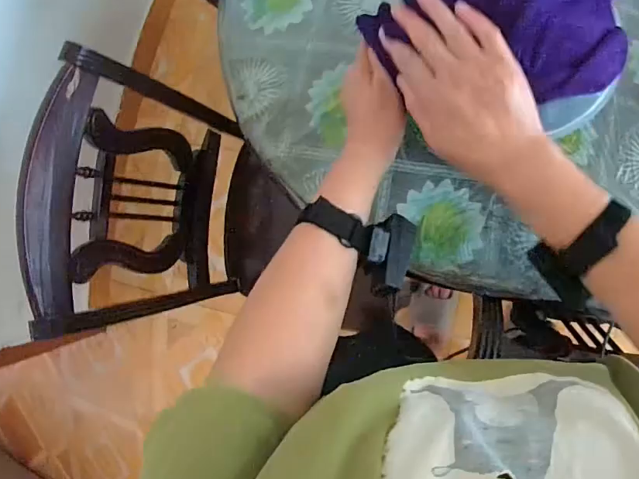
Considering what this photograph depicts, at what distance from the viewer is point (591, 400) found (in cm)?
25.4

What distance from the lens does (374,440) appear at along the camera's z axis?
0.245 meters

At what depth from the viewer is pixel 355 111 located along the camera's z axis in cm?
42.1

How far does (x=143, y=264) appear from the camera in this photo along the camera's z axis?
92.1 centimetres

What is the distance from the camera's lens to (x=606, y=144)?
0.531m

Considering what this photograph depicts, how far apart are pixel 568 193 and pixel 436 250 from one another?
10.98 inches

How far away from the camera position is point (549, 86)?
0.350 metres

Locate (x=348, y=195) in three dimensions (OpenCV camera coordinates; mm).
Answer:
(25, -37, 406)

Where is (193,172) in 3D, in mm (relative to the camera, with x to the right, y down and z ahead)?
(-265, -133, 949)

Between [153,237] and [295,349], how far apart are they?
128.4 cm

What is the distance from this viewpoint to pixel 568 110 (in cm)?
43.2

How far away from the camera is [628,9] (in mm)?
517

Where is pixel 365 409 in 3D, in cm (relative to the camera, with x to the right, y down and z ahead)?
(2.4, 10.3, 27.7)

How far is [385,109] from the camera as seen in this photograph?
16.49 inches

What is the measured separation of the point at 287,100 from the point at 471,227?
30.0cm
